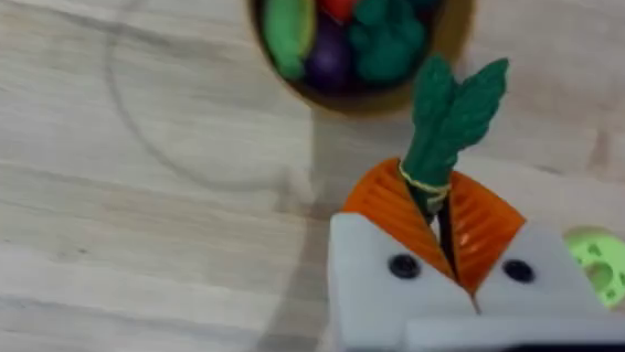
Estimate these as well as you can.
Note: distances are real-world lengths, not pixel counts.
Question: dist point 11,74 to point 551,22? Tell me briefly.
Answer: Close to 47.2cm.

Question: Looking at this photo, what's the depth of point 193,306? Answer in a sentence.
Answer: Point 193,306 sits about 39.7cm away.

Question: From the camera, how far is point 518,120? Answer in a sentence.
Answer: The depth is 36.6cm.

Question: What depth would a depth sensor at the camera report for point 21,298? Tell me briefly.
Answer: Somewhere near 39.0cm.

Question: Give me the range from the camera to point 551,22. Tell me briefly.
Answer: Roughly 34.9cm from the viewpoint.

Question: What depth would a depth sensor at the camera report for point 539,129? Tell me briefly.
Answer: Depth: 36.8cm.

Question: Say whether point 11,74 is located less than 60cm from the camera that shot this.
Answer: Yes

